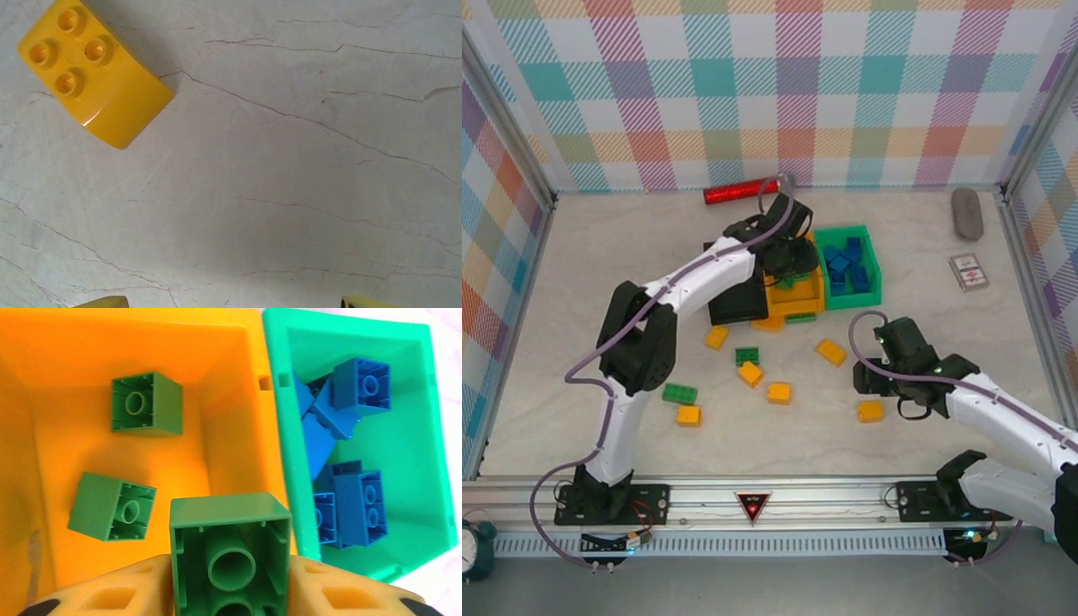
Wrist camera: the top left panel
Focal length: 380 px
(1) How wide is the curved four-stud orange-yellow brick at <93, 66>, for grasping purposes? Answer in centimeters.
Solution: The curved four-stud orange-yellow brick at <93, 66>: about 3.1 centimeters.
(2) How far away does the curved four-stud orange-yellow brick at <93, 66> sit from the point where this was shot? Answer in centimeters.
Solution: Looks like 13.6 centimeters.
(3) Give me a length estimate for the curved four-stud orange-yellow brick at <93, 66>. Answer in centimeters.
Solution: 5.8 centimeters.
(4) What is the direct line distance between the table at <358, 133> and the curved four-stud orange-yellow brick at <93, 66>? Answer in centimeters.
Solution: It's about 9.9 centimeters.
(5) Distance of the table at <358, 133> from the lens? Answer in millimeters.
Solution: The depth is 136 millimeters.
